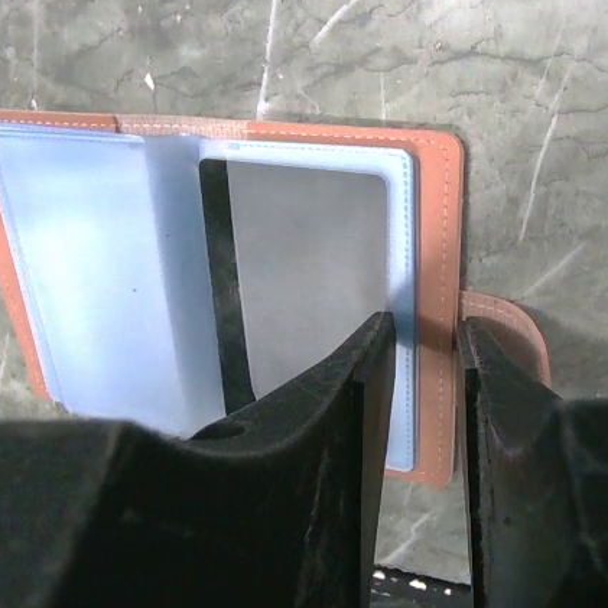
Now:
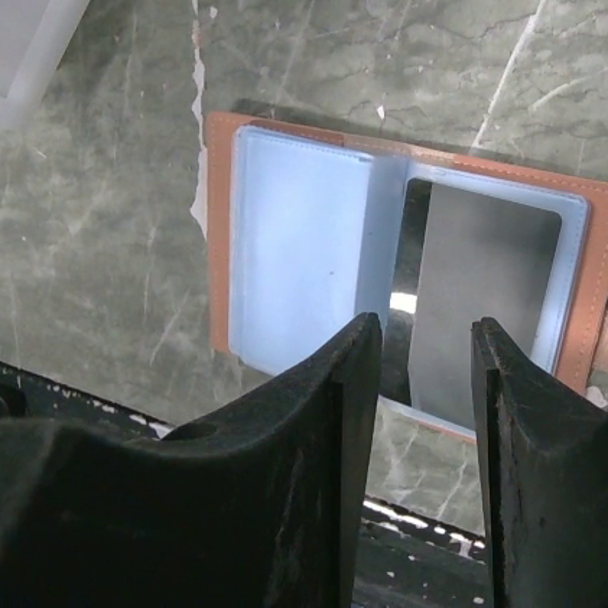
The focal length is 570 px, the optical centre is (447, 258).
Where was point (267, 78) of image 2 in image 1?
[17, 62]
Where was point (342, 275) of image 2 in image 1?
[143, 289]
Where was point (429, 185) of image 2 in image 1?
[223, 165]
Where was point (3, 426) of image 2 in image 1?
on the gripper
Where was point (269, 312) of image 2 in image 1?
[80, 346]
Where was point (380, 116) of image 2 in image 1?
[150, 86]
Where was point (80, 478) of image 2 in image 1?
on the gripper
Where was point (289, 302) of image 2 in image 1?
[97, 330]
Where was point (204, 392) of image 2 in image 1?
hidden
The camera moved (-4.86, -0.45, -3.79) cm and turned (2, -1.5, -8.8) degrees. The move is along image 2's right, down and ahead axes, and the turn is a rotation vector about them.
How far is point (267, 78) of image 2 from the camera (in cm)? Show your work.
In image 1: (17, 62)
Lens distortion: small
Without the rotation = (17, 62) rotated by (-2, 1.5, 8.8) degrees = (77, 27)
Disparity in x = 77 - 267 = -190 px
Pixels from centre = 77 - 447 = -370 px
Depth = (focal length * move right - pixels from centre * move ahead) / disparity = (570 * (-4.86) - (-370) * (-3.79)) / (-190) = (-2770.2 - 1402.3) / (-190) = -4172.5 / (-190) = 22.0 cm
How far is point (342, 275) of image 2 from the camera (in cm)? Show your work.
In image 1: (143, 289)
Lens distortion: small
Without the rotation = (143, 289) rotated by (-2, 1.5, 8.8) degrees = (159, 263)
Disparity in x = 159 - 342 = -183 px
Pixels from centre = 159 - 447 = -288 px
Depth = (focal length * move right - pixels from centre * move ahead) / disparity = (570 * (-4.86) - (-288) * (-3.79)) / (-183) = (-2770.2 - 1091.52) / (-183) = -3861.72 / (-183) = 21.1 cm
